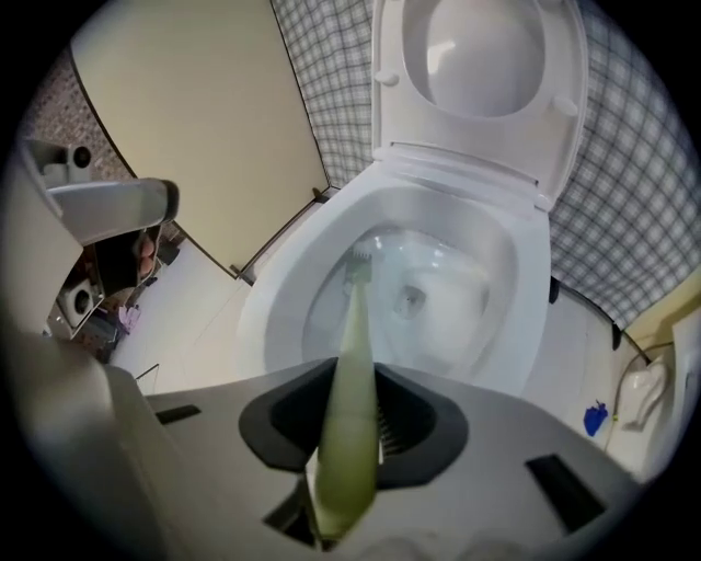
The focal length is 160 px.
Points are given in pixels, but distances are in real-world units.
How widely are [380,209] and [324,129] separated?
83.0cm

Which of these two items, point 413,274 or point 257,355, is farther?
point 413,274

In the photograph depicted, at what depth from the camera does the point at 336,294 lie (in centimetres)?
34.1

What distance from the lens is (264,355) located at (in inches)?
6.02

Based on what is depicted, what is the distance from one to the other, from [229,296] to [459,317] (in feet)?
3.296

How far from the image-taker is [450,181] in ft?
0.786

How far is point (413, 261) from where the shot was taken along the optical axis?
38.0cm

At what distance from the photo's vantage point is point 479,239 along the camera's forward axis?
0.803 feet

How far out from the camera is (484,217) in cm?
21.5

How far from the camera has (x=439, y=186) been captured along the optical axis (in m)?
0.250

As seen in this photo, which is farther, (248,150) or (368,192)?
(248,150)

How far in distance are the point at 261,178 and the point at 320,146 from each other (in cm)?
41.9

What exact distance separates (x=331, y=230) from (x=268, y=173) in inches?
31.27

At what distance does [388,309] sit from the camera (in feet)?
1.272

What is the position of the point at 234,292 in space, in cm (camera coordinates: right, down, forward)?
(-63.2, 7.1, 78.6)

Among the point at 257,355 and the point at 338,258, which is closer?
the point at 257,355

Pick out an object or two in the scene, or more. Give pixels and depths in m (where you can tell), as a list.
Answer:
- toilet bowl (274, 293): 0.193 m
- toilet brush (354, 323)

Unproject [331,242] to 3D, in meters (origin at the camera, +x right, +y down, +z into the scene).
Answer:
(-0.033, -0.058, 0.260)
